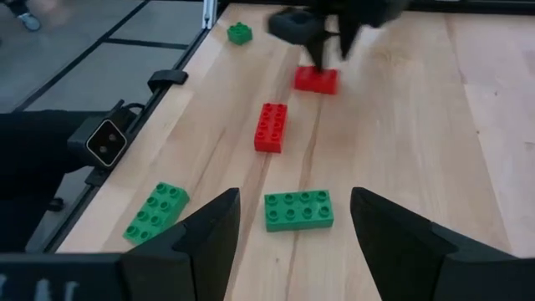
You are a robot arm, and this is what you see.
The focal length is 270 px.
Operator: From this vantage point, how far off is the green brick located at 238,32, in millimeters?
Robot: approximately 460mm
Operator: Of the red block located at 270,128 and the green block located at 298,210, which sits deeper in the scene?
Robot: the red block
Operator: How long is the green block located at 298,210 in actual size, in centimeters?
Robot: approximately 6.2cm
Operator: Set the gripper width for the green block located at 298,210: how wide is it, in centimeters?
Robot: approximately 3.4cm
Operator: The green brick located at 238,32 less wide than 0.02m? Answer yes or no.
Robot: no
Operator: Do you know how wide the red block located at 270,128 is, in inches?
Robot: approximately 1.2in
